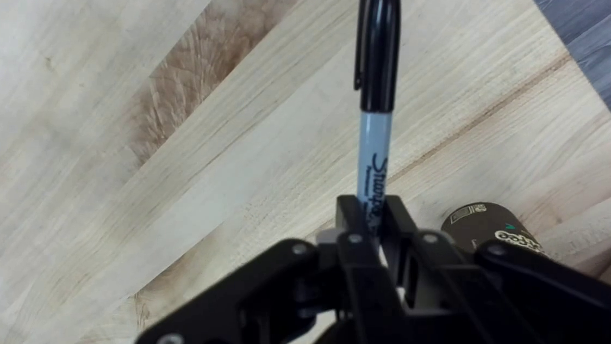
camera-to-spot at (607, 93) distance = 1.104 metres
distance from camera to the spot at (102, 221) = 0.388 metres
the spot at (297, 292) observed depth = 0.118 metres
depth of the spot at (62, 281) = 0.435 metres
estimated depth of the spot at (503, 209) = 0.309 metres
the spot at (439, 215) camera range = 0.327 metres
